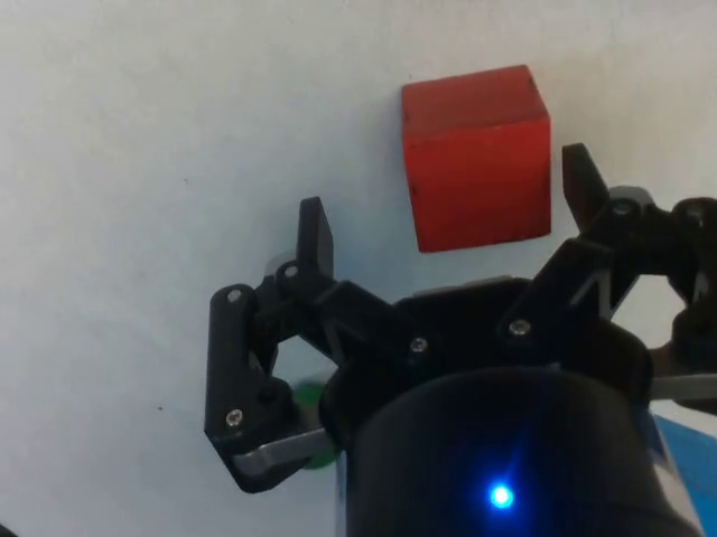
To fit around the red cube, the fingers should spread 0.05 m.
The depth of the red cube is 0.23 m.
